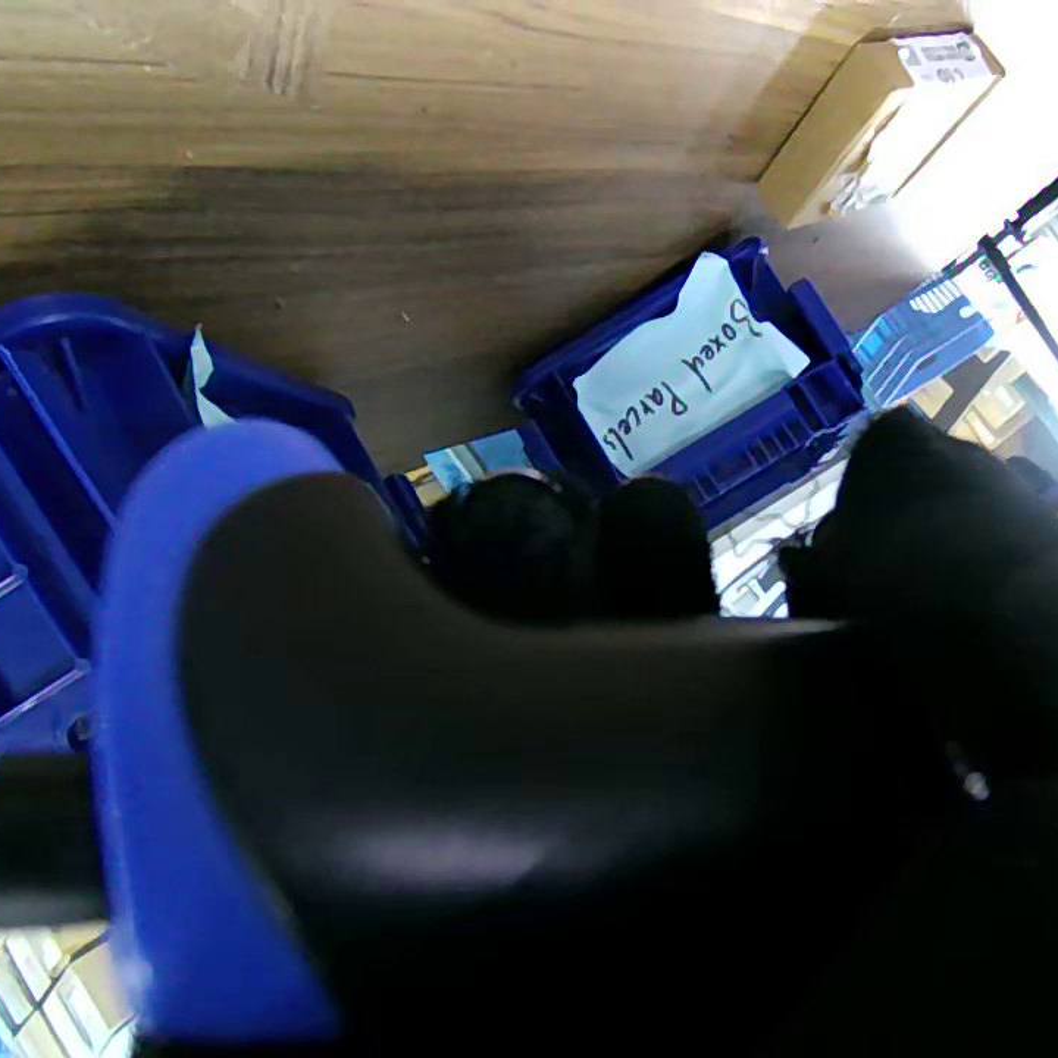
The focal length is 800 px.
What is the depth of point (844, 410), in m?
0.510
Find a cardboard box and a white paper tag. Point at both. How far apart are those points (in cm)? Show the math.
Cardboard box: pixel (913, 83), depth ≈ 40.0 cm
White paper tag: pixel (704, 362), depth ≈ 50.0 cm
Gap in the image plane ≈ 15.4 cm
Depth gap = 50.0 - 40.0 = 10.0 cm
Distance = √(gap in the image plane² + depth gap²) = √(15.4² + 10.0²) = 18.4 cm
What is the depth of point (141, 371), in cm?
25.3
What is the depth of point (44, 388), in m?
0.204
